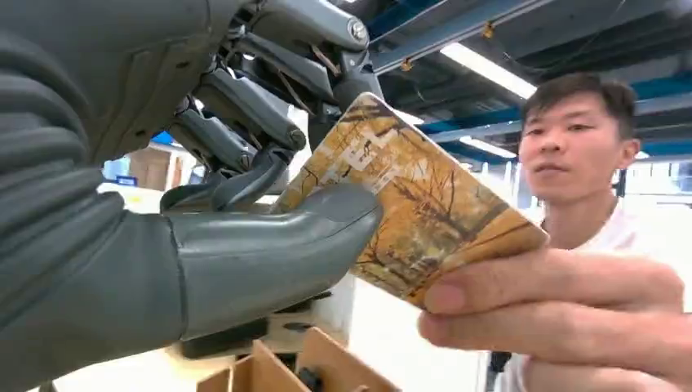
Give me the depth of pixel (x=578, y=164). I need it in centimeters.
54.4 centimeters
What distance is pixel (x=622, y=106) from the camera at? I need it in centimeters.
53.4 centimeters
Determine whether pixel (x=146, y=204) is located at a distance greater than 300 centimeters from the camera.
no
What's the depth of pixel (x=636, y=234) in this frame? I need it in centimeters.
53.0 centimeters
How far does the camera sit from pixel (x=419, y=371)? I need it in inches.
14.9 inches
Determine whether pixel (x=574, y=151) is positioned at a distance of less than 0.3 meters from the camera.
no
